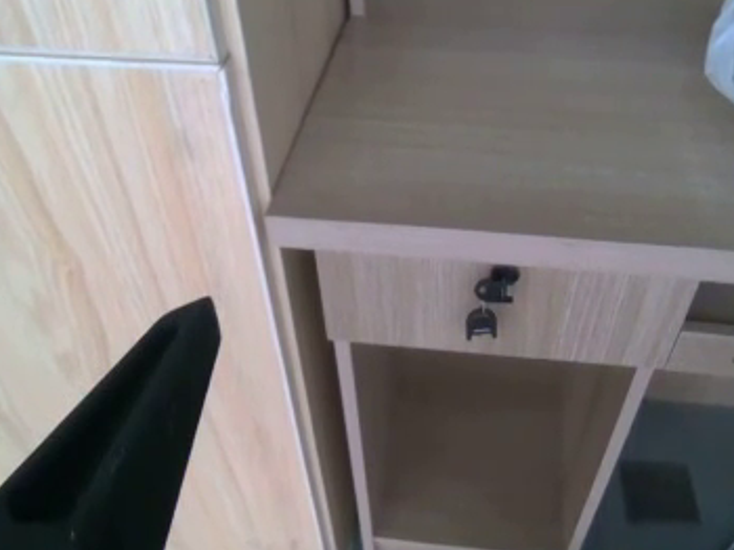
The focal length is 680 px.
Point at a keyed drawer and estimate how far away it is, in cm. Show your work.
Location: (577, 315)
Endpoints: (324, 297), (680, 324)
Size in the image = √((680 − 324)² + (324 − 297)²) = 357 px
True size ≈ 29.1 cm
Distance from the camera = focal length × true size / size in the image = 680 × 29.1 / 357 = 55.4 cm
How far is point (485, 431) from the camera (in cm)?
107.7
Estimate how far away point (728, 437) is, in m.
1.197
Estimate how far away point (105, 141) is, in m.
0.464
